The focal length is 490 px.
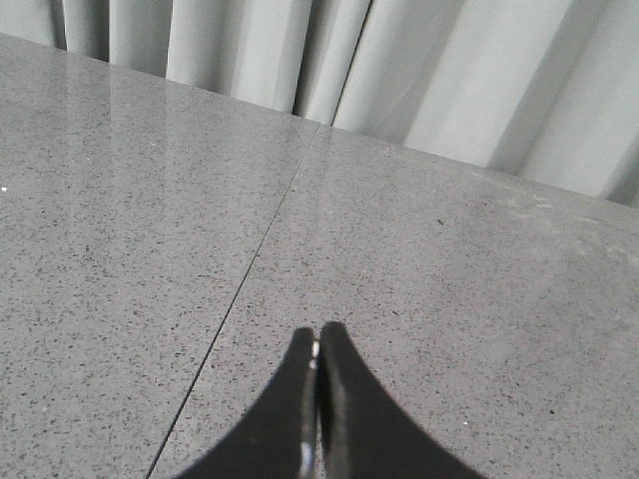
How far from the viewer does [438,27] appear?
2.127 feet

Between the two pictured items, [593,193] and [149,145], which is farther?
[593,193]

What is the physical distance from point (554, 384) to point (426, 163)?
359 millimetres

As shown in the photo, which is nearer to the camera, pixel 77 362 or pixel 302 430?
pixel 302 430

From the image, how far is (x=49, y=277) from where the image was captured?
34.2 cm

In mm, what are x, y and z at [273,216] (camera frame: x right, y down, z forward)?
(-42, -11, 471)

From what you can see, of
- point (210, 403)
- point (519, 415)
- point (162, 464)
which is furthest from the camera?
point (519, 415)

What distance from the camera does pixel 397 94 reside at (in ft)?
2.272

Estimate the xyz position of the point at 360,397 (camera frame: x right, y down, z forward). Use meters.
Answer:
(0.007, 0.028, 0.081)

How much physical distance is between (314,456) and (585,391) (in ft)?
1.226

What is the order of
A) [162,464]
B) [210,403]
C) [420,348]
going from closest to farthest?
[162,464]
[210,403]
[420,348]

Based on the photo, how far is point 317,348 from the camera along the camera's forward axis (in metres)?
0.100

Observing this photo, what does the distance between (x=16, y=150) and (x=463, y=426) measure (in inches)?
17.75

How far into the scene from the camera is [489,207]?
594mm

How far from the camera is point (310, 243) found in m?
0.446

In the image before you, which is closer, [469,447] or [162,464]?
[162,464]

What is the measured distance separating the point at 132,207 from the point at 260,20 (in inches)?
13.46

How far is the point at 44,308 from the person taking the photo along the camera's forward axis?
319mm

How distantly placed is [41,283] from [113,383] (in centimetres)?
10.0

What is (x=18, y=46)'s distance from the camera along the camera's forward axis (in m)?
0.676

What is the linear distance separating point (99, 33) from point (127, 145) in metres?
0.297

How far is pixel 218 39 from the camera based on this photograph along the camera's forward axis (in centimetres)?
68.6

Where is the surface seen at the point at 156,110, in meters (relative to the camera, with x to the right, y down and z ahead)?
(-0.197, -0.145, 0.608)
